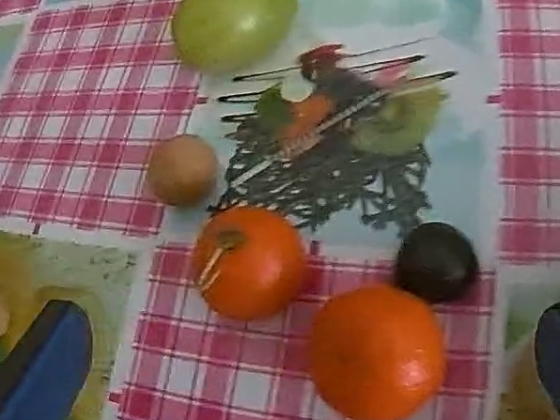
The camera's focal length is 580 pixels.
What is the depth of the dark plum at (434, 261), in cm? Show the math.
Real size ~ 2.6 cm
Edge pixels: (401, 243), (475, 284)
Size in the image = sqrt((475 - 401)**2 + (284 - 243)**2) = 85 px
Distance from the camera = focal length * real size / size in the image = 580 * 2.6 / 85 = 17.7 cm
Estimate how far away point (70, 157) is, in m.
0.246
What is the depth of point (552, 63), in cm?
20.7
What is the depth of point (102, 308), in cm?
20.6
